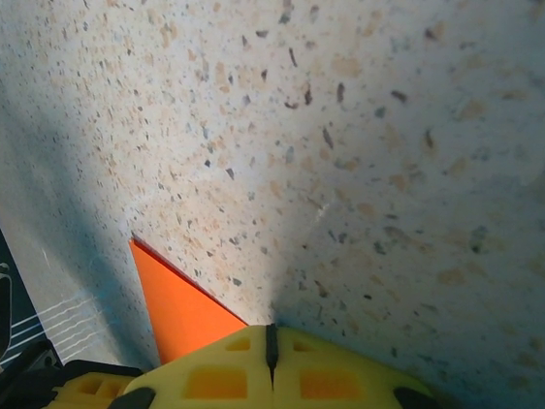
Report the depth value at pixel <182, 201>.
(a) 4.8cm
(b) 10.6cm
b
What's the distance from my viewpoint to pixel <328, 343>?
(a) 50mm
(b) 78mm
b
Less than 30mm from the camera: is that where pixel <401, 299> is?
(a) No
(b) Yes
a
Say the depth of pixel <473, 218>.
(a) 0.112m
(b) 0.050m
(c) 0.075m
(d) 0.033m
b
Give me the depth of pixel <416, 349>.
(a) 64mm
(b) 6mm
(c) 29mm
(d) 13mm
a
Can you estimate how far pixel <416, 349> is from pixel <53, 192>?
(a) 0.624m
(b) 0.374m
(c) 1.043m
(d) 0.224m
d
